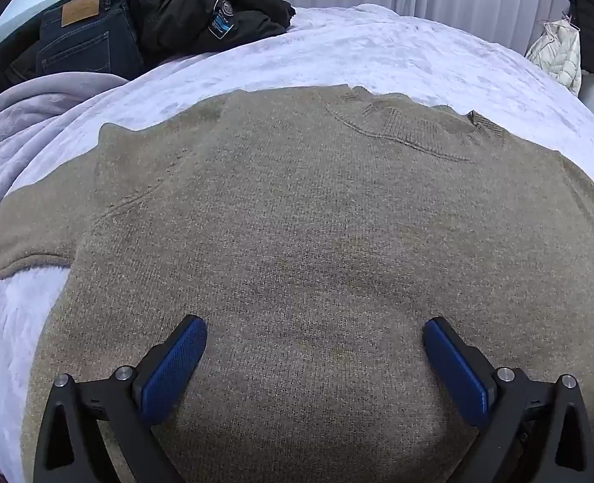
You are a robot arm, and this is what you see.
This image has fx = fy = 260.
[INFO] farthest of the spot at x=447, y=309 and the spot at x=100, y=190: the spot at x=100, y=190
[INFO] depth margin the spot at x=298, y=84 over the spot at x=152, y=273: 0.121 m
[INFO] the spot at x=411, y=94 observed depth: 0.216 m
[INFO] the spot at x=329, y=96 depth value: 0.194 m
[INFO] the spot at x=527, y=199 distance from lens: 0.127 m
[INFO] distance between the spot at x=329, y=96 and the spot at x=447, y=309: 0.185 m
